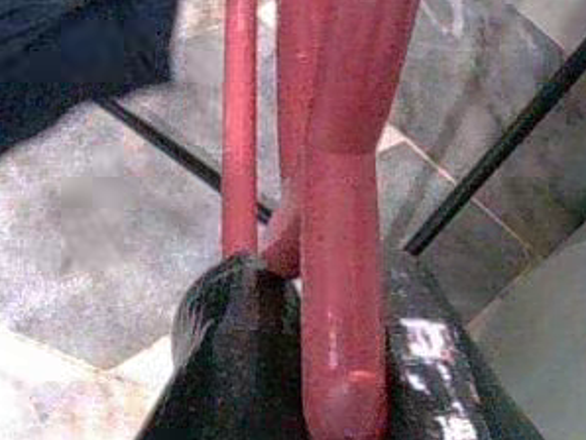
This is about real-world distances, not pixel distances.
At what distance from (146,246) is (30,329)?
14.5 centimetres

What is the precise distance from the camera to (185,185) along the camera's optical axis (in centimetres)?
86.9

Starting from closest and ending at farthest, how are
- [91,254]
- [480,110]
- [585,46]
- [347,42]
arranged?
[347,42] → [585,46] → [91,254] → [480,110]

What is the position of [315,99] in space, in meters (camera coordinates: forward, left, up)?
(0.063, -0.002, 0.009)

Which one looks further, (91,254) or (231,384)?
(91,254)

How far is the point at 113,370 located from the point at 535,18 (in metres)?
0.746

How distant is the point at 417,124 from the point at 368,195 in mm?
938

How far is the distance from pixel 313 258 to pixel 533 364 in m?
0.464

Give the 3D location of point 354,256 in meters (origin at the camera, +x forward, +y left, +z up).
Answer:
(0.064, -0.005, -0.003)

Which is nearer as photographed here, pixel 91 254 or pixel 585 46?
pixel 585 46

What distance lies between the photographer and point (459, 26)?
1082 millimetres

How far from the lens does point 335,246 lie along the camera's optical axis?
0.064m

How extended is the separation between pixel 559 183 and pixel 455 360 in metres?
0.879

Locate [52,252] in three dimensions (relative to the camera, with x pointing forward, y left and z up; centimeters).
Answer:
(80.1, 24.7, -3.3)

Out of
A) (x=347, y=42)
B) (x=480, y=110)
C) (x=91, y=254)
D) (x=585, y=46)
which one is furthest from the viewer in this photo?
(x=480, y=110)

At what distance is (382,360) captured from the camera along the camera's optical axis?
6.4 centimetres

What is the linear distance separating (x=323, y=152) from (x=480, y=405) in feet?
0.077

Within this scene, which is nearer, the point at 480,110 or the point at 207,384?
the point at 207,384

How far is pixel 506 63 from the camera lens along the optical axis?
1065 mm

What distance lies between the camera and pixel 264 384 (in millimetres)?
64

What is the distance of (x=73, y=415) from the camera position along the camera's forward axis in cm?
74.3

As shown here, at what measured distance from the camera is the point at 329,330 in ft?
0.206

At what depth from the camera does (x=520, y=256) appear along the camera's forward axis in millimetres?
899
